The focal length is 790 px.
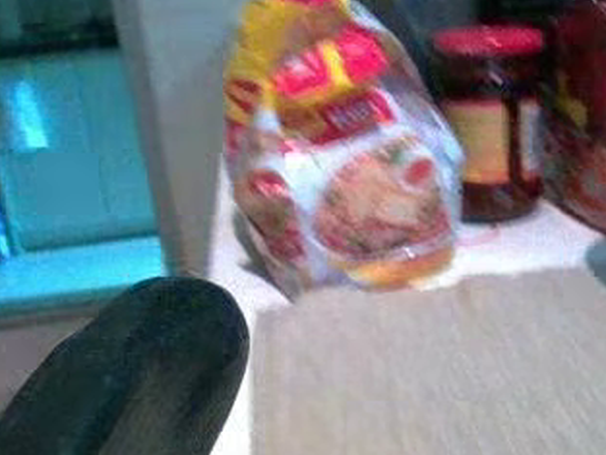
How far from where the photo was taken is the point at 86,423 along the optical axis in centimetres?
6.9

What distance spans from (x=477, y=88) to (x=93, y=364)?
14.64 inches

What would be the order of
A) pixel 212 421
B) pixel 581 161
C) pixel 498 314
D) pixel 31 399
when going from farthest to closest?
pixel 581 161 → pixel 498 314 → pixel 212 421 → pixel 31 399

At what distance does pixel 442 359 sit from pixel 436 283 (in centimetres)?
7.5

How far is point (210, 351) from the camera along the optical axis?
0.305 ft

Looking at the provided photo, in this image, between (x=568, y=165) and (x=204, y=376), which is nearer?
(x=204, y=376)

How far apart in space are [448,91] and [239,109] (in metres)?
0.113

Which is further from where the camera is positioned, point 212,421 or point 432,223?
point 432,223

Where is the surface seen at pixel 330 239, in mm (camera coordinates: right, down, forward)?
(13, 6, 360)

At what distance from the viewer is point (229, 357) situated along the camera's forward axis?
9.8 cm

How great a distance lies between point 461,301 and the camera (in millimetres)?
345

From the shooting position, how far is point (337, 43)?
361mm

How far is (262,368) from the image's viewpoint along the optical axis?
12.25 inches

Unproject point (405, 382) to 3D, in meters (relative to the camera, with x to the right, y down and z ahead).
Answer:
(0.038, 0.057, 0.285)

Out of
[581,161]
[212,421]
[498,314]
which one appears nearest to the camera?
[212,421]

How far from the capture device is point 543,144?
43.2cm

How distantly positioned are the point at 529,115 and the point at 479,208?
5.8 centimetres

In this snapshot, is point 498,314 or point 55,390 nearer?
point 55,390

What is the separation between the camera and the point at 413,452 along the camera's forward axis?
0.801 ft

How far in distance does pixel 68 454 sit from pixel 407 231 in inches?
12.29

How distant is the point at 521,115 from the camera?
420mm

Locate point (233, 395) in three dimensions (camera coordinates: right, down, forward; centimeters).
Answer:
(-0.9, 2.2, 10.3)

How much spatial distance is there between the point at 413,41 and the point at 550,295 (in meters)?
0.191
